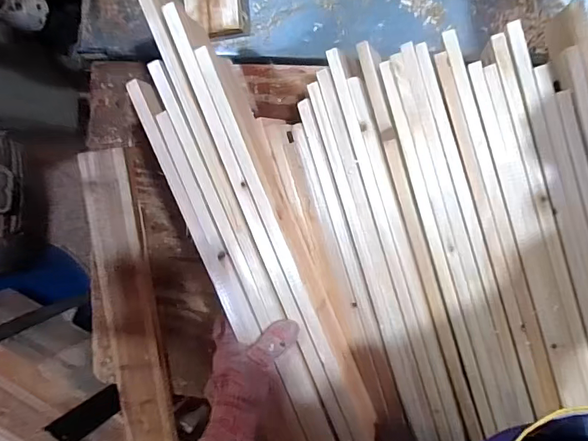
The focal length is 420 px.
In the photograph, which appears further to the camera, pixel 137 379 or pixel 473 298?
pixel 137 379

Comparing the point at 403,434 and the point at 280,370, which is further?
the point at 403,434

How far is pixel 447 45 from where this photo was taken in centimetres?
45.6

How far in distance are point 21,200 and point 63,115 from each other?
0.741 ft

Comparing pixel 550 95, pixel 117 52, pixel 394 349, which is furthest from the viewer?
pixel 117 52

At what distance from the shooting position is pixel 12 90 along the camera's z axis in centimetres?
91.0

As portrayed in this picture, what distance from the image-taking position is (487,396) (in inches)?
18.62

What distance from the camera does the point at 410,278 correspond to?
0.491 meters

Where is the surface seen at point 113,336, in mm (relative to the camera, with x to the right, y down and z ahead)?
(-273, 180, 679)

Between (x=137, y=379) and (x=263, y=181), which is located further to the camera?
(x=137, y=379)

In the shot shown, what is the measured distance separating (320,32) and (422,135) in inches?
8.85

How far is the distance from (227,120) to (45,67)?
72.5 cm

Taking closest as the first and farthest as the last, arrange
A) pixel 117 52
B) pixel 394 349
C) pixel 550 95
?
1. pixel 550 95
2. pixel 394 349
3. pixel 117 52

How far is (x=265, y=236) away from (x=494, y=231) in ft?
0.849

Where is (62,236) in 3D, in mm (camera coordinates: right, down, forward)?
(-755, 52, 1480)

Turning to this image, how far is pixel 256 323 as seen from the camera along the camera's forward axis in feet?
1.515

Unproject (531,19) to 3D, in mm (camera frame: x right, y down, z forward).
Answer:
(306, -258, 506)

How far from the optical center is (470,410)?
48.0 cm

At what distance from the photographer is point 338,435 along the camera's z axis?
443 mm

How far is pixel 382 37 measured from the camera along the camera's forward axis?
559 millimetres

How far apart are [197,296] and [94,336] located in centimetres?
18.8

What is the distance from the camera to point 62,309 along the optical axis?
0.962 m

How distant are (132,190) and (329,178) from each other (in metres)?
0.322
